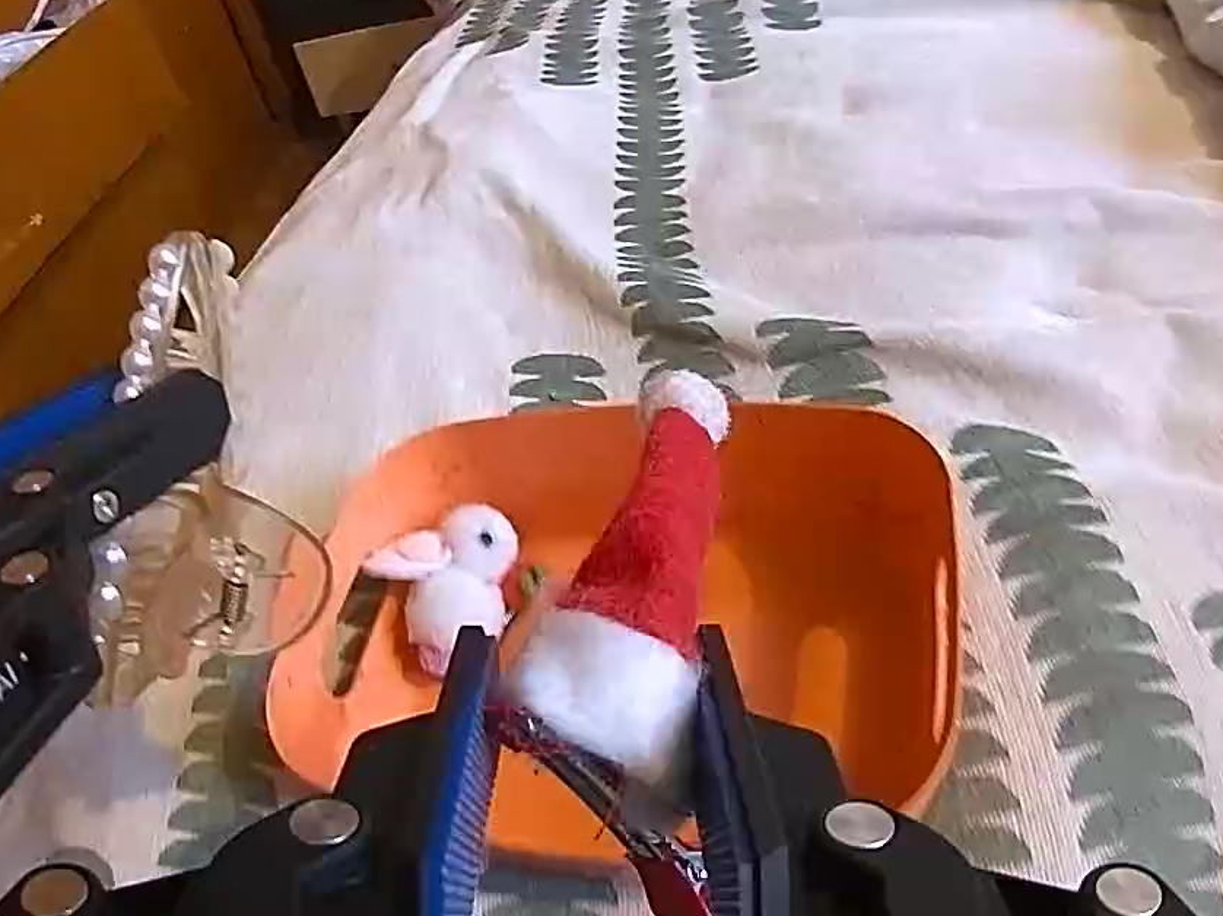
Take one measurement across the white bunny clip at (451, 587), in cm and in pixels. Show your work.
True span ≈ 4.7 cm
Endpoints: (404, 615), (519, 548)
Span in pixels = √((519 - 404)² + (615 - 548)²) = 133 px
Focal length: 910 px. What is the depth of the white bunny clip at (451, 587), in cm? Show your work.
Depth = focal length × true span / span in pixels = 910 × 4.7 / 133 = 32.2 cm
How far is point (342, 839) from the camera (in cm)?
7.3
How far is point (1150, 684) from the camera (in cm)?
23.7
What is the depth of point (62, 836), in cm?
29.3
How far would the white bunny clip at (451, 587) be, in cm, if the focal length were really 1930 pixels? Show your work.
Depth = focal length × true span / span in pixels = 1930 × 4.7 / 133 = 68.2 cm
